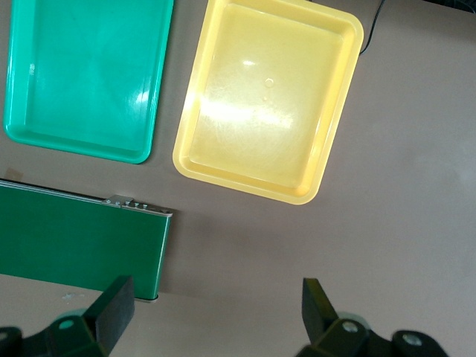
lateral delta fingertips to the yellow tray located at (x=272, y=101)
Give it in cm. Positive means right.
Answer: 7.3
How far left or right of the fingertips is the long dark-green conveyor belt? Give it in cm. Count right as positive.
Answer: -25.9
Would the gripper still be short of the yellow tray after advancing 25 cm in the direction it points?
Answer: yes
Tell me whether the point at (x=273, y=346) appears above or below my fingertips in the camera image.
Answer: below
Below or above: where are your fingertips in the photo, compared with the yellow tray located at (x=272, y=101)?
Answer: below
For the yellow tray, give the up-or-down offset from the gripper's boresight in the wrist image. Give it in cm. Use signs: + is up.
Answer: 15.8
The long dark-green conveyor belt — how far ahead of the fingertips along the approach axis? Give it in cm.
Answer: 30.3
